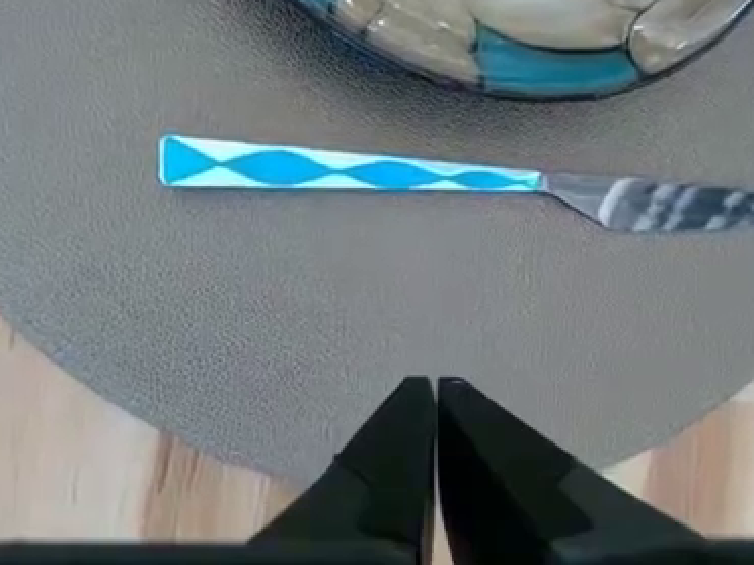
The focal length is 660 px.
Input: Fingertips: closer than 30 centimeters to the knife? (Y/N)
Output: Y.
